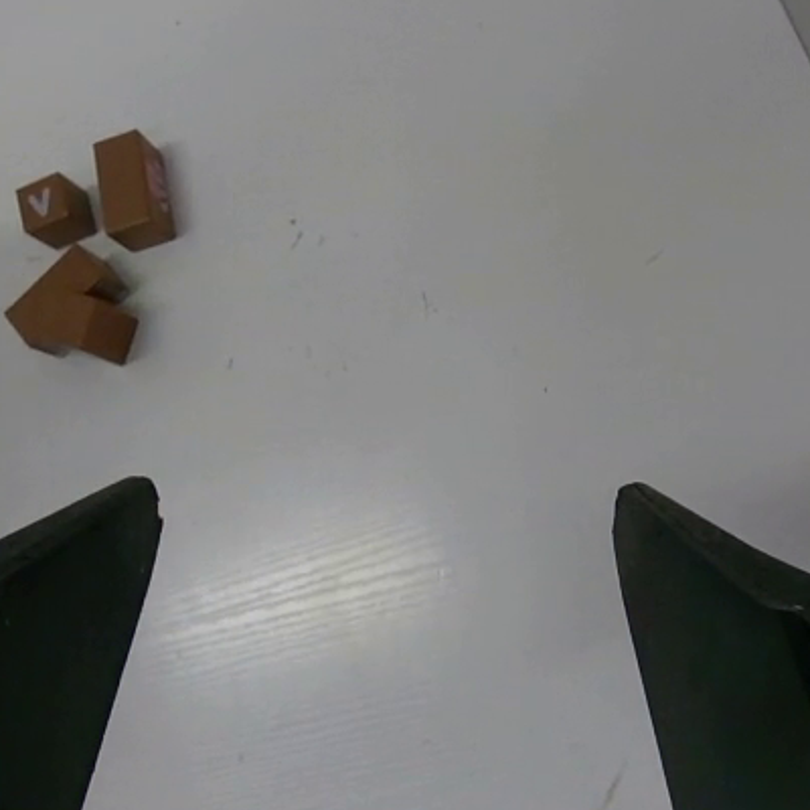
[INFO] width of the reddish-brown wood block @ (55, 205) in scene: 4 cm
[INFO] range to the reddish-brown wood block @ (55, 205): 46 cm
